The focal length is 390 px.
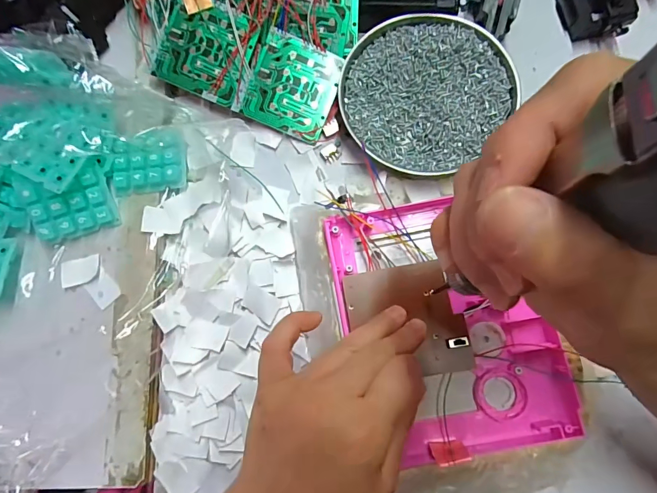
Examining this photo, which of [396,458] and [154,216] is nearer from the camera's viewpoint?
[396,458]

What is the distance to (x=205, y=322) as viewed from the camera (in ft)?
0.98

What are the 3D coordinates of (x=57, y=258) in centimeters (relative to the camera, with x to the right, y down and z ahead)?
(-21.1, 0.9, 30.7)

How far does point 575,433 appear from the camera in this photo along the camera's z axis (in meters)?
0.23

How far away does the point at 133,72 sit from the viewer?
33.8 cm

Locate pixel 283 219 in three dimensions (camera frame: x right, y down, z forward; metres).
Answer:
(-0.035, -0.021, 0.311)

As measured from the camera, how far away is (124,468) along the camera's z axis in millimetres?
274

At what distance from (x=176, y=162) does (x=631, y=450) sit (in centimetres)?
39.2

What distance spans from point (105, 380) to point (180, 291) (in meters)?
0.08

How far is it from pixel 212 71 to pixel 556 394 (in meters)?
0.34

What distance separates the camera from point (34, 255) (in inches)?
12.17

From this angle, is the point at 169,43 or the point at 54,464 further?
the point at 169,43

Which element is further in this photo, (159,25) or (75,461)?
(159,25)

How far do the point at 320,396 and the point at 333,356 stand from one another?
1.11 inches

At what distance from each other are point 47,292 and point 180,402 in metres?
0.13

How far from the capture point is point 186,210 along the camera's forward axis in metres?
0.31

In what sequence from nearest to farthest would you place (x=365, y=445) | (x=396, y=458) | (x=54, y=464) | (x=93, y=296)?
1. (x=365, y=445)
2. (x=396, y=458)
3. (x=54, y=464)
4. (x=93, y=296)

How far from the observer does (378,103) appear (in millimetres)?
320

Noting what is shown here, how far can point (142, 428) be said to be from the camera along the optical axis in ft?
0.92

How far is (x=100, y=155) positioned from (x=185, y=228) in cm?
8.3

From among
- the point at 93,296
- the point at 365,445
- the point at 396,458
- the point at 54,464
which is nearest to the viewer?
the point at 365,445

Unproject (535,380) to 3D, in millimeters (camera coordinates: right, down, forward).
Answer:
(132, 86, 251)

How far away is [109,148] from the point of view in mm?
304
